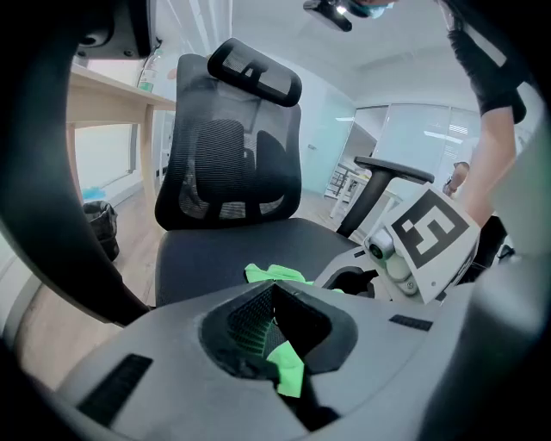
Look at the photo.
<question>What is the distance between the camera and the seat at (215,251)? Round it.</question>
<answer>The depth of the seat at (215,251) is 24 centimetres.</answer>
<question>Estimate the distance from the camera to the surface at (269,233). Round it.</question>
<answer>The camera sees the surface at (269,233) at a depth of 35 centimetres.</answer>
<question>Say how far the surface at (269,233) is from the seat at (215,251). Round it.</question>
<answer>The 3D distance between the surface at (269,233) and the seat at (215,251) comes to 15 centimetres.</answer>
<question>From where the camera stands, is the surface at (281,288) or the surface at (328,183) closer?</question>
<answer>Of the two, the surface at (281,288) and the surface at (328,183), the one nearest the camera is the surface at (281,288).</answer>
